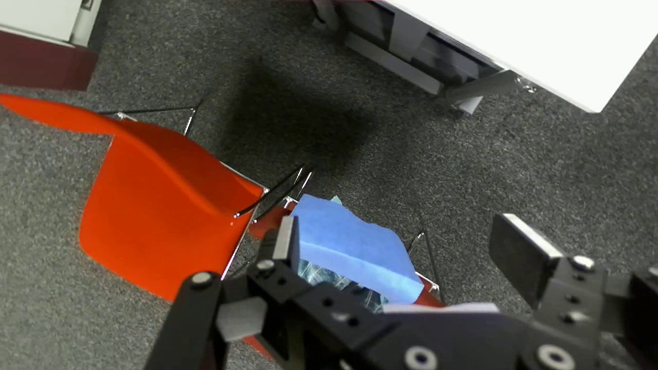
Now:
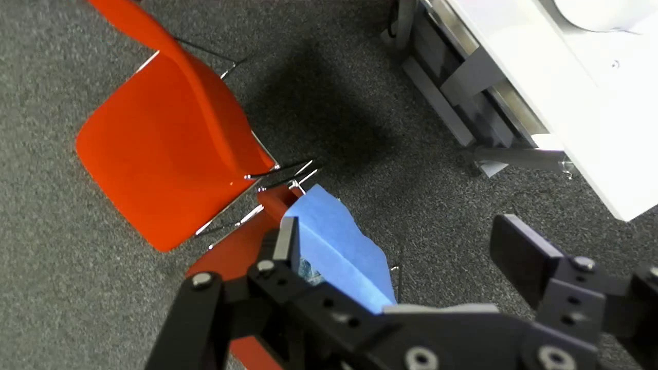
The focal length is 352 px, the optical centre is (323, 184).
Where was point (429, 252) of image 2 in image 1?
[446, 206]
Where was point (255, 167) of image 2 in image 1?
[242, 202]
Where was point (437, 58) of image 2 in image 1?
[374, 22]
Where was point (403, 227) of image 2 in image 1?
[412, 193]
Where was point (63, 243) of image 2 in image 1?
[114, 335]
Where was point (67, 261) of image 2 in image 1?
[124, 349]
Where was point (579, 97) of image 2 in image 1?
[502, 14]
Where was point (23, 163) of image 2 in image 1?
[49, 277]
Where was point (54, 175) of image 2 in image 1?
[80, 277]
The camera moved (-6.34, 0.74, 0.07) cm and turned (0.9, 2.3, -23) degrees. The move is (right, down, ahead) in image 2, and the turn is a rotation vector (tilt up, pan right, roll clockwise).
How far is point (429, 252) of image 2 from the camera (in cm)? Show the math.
Match in image 1: (446, 206)
Lens distortion: small
With the camera's turn undone = (446, 206) rotated by (-0.9, -2.3, 23) degrees = (412, 254)
Shift in x = 412 - 429 = -17 px
Pixels from centre = 412 - 323 = 89 px
Depth = (focal length × move right - pixels from centre × move ahead) / shift = (352 × (-6.34) - 89 × 0.07) / (-17) = (-2231.68 - 6.23) / (-17) = -2237.91 / (-17) = 131.6 cm
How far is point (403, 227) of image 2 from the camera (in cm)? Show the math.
Match in image 1: (412, 193)
Lens distortion: small
With the camera's turn undone = (412, 193) rotated by (-0.9, -2.3, 23) degrees = (386, 229)
Shift in x = 386 - 403 = -17 px
Pixels from centre = 386 - 323 = 63 px
Depth = (focal length × move right - pixels from centre × move ahead) / shift = (352 × (-6.34) - 63 × 0.07) / (-17) = (-2231.68 - 4.41) / (-17) = -2236.09 / (-17) = 131.5 cm
